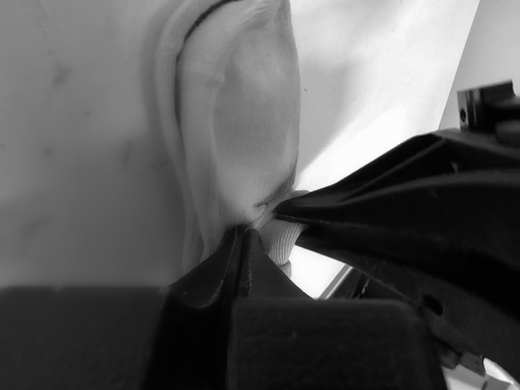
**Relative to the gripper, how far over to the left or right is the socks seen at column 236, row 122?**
Left by 0.1 inches

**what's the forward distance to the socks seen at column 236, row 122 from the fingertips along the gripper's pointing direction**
0.6 inches

